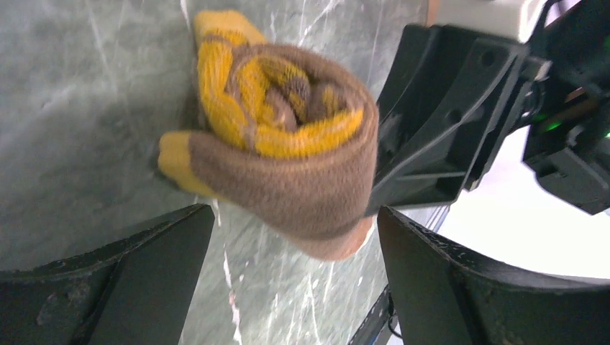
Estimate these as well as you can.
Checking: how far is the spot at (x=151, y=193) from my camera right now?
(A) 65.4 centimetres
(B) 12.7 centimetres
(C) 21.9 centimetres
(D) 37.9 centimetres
B
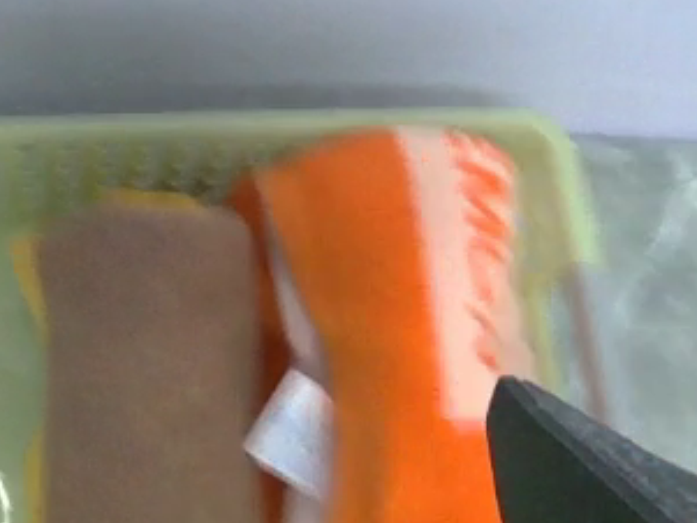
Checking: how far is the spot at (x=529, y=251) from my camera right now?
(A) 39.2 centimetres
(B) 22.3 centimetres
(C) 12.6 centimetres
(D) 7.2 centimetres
A
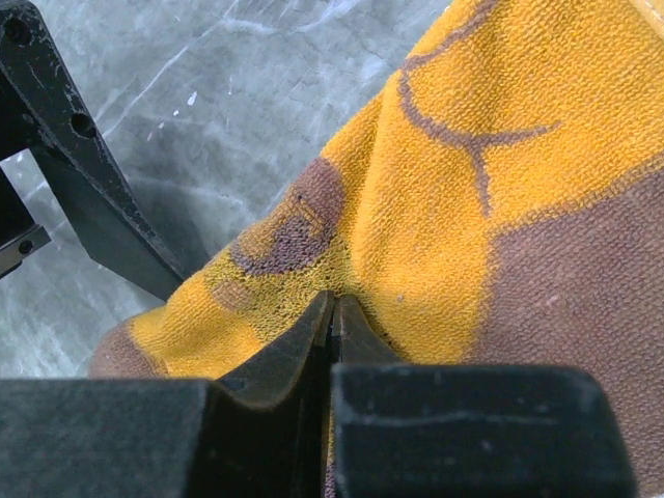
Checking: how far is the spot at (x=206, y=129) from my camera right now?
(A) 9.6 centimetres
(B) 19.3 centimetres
B
